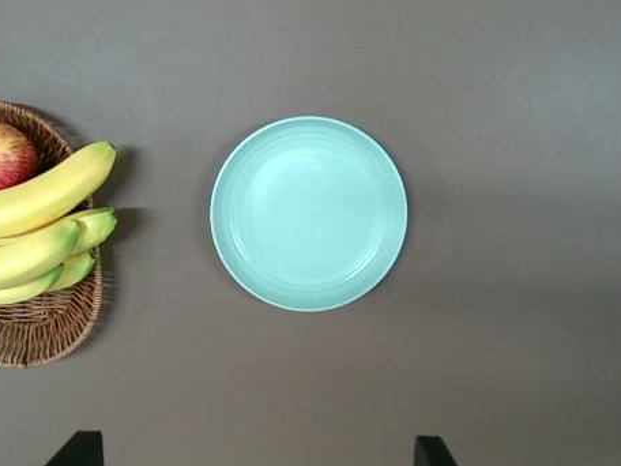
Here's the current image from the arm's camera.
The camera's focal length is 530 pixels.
I need the brown wicker basket at x=36, y=331 at the pale mint-green plate at x=308, y=205. Do I move it left or right in the picture?
right
Is the pale mint-green plate at x=308, y=205 narrower than 400 millimetres or not? (Y/N)
Y
If the robot picked up the pale mint-green plate at x=308, y=205, which way would it have to carry it in the image to reach the brown wicker basket at x=36, y=331, down or up?
down
